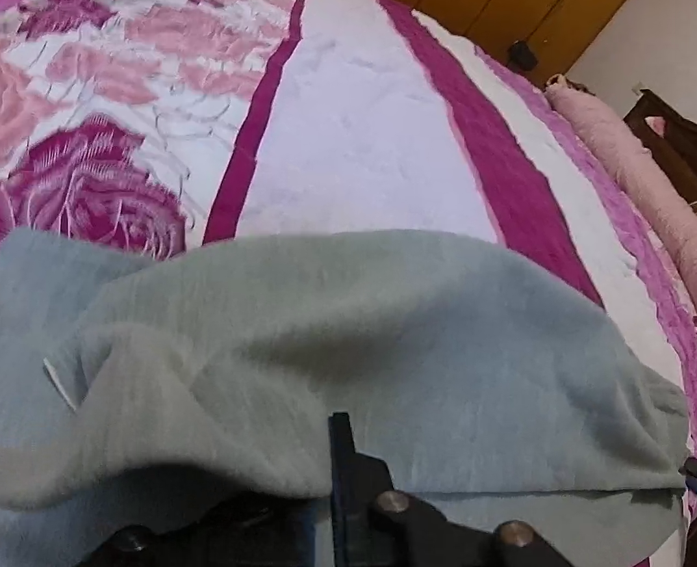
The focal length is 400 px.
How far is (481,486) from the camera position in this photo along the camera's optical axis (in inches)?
7.18

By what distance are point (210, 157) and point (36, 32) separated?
0.719 feet

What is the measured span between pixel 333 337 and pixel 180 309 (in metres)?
0.053

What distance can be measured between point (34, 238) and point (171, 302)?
0.080 meters

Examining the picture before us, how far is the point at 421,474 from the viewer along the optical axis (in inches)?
6.61

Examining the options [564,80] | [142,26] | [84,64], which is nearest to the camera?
[84,64]

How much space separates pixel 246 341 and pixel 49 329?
7.9 centimetres

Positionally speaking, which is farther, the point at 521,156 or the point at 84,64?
the point at 521,156

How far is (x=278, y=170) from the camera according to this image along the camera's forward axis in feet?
0.741

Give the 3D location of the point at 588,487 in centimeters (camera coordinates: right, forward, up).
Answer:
(17.9, 22.3, -14.1)

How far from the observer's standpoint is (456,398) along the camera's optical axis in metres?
0.188

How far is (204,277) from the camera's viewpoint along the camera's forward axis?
127 millimetres

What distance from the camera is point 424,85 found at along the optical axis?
479 mm

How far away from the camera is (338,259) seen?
0.155 meters

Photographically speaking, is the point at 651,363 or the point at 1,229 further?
the point at 651,363

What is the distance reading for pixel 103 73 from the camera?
187 mm

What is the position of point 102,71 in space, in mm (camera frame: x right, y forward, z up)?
(-148, 188, 137)
